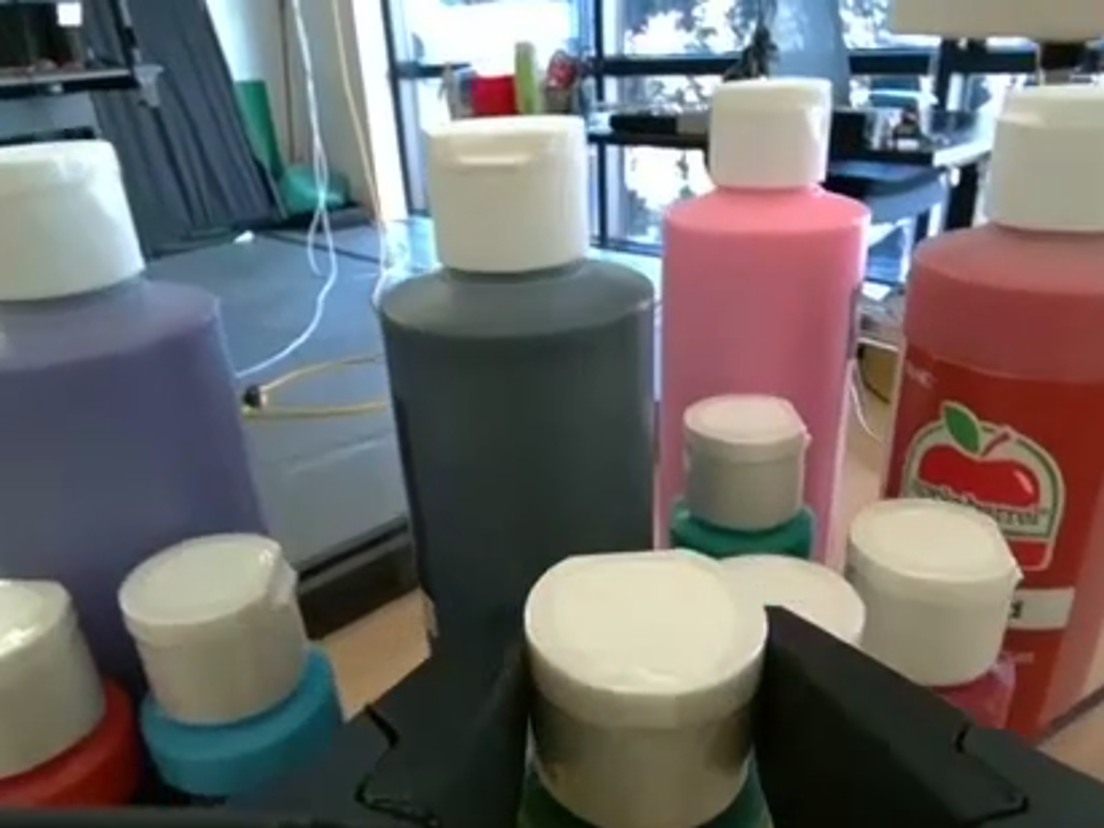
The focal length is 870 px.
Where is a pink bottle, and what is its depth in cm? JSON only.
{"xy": [1057, 304], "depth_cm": 14.6}
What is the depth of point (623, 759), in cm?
9.0
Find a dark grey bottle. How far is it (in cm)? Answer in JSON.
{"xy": [521, 347], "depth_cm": 14.0}
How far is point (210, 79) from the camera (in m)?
4.58
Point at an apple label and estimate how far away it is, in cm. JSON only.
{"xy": [1003, 440], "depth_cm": 15.8}
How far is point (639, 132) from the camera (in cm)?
213.9
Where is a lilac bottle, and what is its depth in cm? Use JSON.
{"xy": [79, 373], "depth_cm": 14.3}
